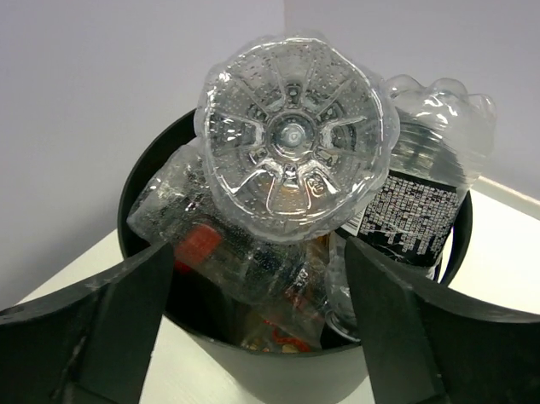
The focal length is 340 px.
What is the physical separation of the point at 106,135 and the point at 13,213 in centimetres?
14.6

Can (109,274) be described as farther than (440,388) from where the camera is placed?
Yes

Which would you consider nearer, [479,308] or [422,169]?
[479,308]

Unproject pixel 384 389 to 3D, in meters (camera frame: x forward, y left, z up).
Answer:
(0.102, -0.035, -0.058)

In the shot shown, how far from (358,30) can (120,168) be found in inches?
15.87

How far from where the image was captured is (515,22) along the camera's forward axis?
363mm

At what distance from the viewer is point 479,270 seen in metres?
0.40

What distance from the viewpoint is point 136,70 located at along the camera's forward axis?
0.43 meters

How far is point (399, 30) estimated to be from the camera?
453 mm

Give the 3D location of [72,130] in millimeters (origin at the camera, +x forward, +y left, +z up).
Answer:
(412, 243, 88)

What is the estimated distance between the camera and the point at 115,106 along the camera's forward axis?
43.7 centimetres

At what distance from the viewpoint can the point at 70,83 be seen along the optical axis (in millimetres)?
385

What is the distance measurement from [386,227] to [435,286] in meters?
0.07

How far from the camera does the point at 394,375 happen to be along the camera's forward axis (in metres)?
0.09

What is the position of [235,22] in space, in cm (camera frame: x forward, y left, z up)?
(50.9, 5.2, 27.2)

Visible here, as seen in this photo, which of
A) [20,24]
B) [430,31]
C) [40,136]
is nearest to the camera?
[20,24]

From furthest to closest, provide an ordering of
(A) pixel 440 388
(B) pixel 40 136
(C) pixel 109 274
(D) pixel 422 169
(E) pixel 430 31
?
(E) pixel 430 31
(B) pixel 40 136
(D) pixel 422 169
(C) pixel 109 274
(A) pixel 440 388

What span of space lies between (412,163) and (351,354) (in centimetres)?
9.0

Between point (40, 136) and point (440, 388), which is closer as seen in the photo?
point (440, 388)

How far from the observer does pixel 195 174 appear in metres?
0.20

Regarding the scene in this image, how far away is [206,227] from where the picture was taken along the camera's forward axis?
0.19 metres

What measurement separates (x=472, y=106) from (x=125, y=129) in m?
0.43

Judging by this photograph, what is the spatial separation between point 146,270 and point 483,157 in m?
0.15
